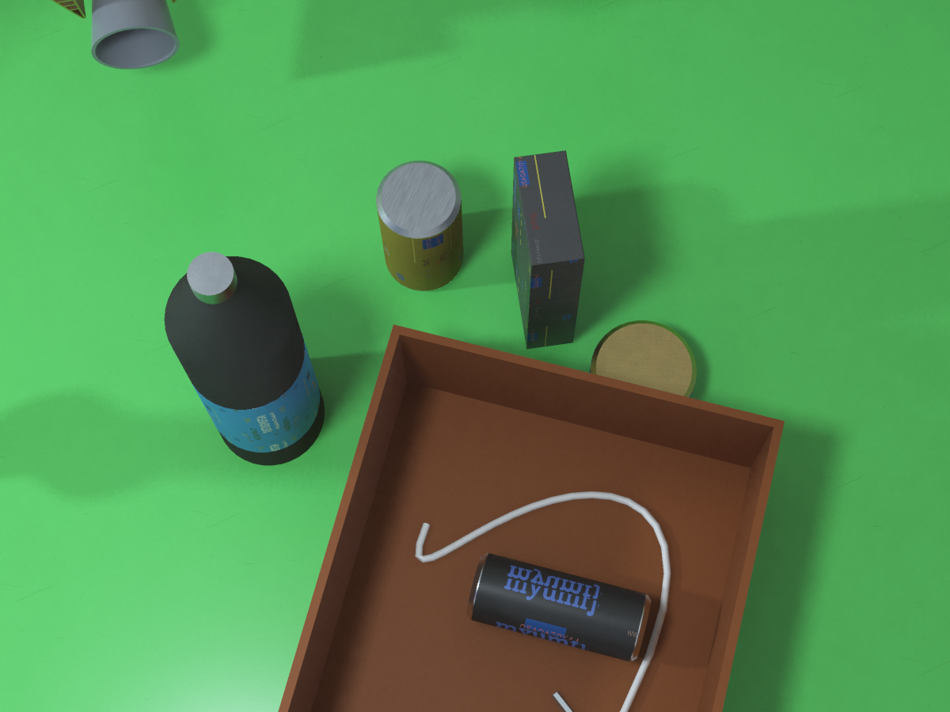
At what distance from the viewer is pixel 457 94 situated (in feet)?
4.795

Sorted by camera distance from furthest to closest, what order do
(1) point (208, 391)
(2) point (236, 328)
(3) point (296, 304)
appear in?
(3) point (296, 304), (1) point (208, 391), (2) point (236, 328)

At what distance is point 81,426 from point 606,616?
0.454 metres

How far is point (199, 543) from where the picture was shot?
1336mm

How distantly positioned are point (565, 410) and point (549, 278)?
5.49 inches

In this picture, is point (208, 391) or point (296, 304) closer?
point (208, 391)

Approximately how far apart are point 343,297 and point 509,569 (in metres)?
0.281

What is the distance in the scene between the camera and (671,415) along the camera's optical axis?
127.5cm

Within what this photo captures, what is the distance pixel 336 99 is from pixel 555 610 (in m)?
0.495

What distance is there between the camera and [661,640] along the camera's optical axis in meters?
1.305

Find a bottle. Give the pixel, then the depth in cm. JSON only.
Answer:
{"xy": [246, 357], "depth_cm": 112.7}

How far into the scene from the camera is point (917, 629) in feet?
4.293

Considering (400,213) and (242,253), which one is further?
(242,253)

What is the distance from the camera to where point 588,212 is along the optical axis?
142.5cm

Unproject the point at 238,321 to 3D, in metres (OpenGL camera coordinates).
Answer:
(-0.156, 0.023, -1.106)

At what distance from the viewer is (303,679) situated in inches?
47.68

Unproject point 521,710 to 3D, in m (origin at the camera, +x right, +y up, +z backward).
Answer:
(0.036, -0.272, -1.288)

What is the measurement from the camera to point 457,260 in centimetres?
137.7
